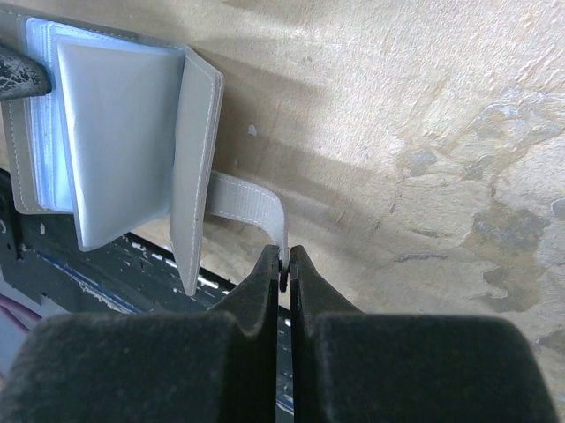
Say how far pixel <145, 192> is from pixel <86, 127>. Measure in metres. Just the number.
0.046
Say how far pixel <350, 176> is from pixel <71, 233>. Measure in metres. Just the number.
0.244
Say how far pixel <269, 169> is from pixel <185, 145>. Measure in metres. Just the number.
0.043
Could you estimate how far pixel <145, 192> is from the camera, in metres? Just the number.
0.182
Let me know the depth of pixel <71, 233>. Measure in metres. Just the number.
0.284
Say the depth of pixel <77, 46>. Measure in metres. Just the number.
0.135
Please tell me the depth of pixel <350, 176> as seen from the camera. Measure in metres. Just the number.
0.160
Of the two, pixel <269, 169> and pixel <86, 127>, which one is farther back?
pixel <269, 169>
